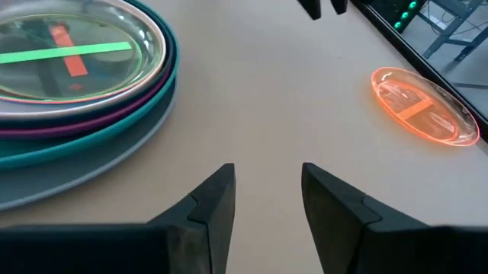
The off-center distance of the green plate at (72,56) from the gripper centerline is 160 mm to the left.
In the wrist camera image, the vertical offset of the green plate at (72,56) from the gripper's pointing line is 47 mm up.
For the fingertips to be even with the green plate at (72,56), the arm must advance 129 mm.
